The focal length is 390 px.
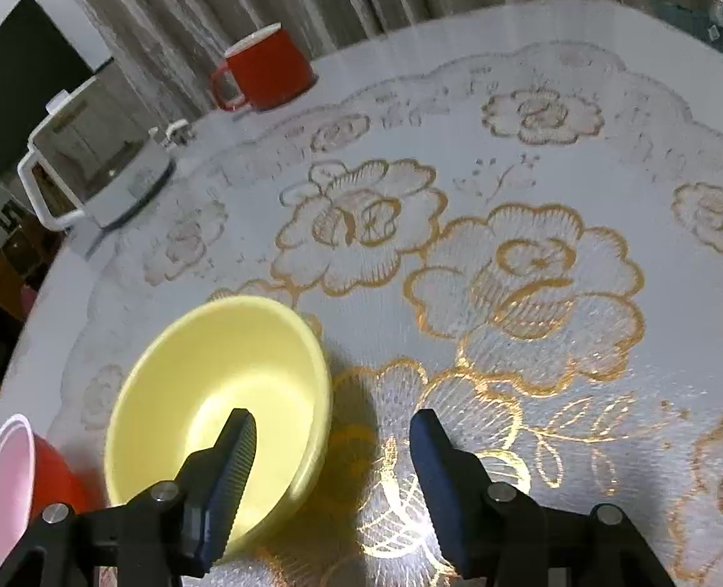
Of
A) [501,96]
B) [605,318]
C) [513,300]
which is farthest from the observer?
[501,96]

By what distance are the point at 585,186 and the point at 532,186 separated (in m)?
0.032

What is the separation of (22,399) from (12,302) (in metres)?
2.613

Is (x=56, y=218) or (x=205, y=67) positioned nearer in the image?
(x=56, y=218)

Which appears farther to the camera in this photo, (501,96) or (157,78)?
(157,78)

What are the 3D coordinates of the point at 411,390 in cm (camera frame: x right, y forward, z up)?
(2.1, 15.6, -4.0)

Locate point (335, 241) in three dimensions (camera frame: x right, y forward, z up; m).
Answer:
(-0.015, 0.228, 0.031)

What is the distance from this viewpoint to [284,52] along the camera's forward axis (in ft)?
1.228

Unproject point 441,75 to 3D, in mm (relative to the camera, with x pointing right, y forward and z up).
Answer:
(79, 321, 209)

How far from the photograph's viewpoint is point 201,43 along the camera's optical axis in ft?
4.133

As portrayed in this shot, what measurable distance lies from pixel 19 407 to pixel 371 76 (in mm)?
529

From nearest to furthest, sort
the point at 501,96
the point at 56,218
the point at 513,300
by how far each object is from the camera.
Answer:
the point at 513,300, the point at 501,96, the point at 56,218

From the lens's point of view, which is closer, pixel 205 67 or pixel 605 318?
pixel 605 318

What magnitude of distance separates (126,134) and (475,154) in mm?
405

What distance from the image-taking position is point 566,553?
0.059 m

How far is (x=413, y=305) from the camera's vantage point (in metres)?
0.181

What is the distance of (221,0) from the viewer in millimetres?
1113

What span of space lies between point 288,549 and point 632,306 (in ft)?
0.587

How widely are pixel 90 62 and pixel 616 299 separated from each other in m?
2.015

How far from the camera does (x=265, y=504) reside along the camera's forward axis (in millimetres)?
143

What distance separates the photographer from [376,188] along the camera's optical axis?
245mm

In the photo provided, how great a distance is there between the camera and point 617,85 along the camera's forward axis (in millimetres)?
232

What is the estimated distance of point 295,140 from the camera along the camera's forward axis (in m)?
0.335
